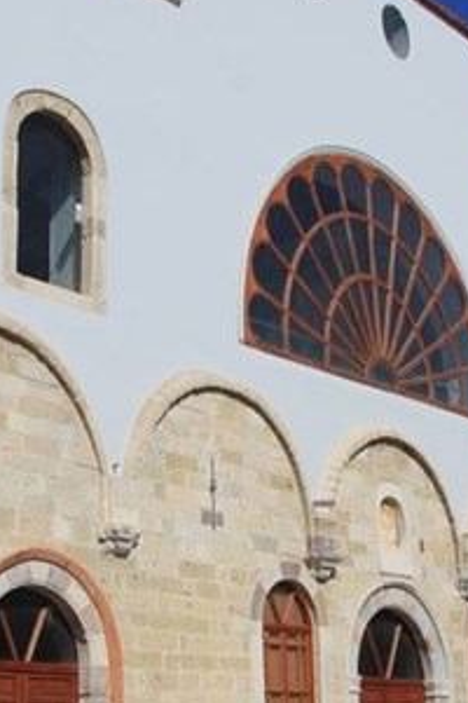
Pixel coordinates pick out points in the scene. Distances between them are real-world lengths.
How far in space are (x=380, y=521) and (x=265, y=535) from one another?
7.44 feet

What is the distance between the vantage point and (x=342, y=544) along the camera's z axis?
15284 mm

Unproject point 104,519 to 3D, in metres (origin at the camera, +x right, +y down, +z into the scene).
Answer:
(-1.09, 1.40, 12.34)

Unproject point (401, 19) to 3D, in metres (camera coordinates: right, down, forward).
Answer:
(2.15, -4.25, 18.91)

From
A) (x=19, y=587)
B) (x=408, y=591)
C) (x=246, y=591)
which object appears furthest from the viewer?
(x=408, y=591)

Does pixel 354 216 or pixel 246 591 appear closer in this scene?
pixel 246 591

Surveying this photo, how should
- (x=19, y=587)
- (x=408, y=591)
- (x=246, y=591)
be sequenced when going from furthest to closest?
(x=408, y=591) > (x=246, y=591) > (x=19, y=587)

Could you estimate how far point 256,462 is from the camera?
14.4 m

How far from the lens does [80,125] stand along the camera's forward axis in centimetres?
1315

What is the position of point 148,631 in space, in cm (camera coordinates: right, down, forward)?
(-73, 239, 1257)

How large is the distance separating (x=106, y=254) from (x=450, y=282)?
271 inches

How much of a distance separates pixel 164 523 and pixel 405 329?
562 cm

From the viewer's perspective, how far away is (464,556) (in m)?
17.3

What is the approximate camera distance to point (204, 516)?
13547 mm

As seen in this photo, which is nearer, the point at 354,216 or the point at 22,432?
the point at 22,432

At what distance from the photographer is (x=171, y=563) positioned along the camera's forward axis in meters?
13.0

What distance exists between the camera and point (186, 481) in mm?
13424

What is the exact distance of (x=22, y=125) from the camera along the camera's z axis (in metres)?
12.8

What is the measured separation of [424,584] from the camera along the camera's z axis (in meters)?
16.6

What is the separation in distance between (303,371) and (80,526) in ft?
13.1

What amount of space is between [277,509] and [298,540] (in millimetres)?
428

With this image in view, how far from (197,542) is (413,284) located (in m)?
5.86

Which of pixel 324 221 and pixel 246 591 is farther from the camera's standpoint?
pixel 324 221
